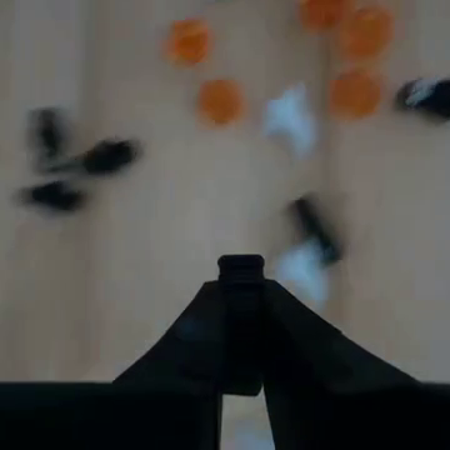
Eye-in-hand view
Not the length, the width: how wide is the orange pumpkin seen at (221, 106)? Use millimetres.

Around 23 millimetres.

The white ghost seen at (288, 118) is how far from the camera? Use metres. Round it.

Around 0.21 metres.

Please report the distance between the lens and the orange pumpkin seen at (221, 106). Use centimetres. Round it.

Around 21 centimetres.

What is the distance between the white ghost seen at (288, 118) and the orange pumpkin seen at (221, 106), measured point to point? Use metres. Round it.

Around 0.03 metres.

